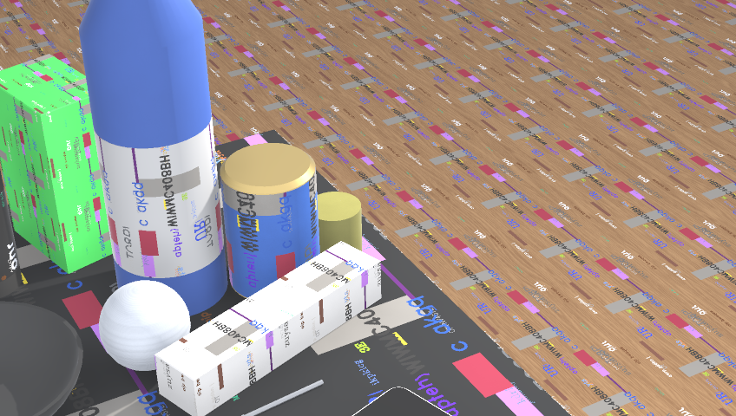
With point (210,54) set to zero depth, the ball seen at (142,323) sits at -187 centimeters.
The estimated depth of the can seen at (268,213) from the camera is 99 centimeters.
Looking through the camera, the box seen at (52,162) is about 103 centimeters away.
